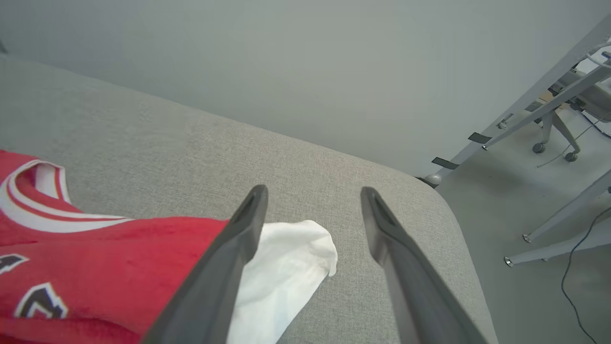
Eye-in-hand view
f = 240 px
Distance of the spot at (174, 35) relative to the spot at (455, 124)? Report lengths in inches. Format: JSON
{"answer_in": 23.5}

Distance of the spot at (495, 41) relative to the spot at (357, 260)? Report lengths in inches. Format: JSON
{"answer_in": 16.3}

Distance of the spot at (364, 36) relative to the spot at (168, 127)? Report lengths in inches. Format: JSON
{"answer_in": 13.5}

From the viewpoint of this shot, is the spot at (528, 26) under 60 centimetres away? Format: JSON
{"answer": true}

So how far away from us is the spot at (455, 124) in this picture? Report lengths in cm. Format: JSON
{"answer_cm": 48.9}

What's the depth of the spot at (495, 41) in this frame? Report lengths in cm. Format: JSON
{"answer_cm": 36.7}

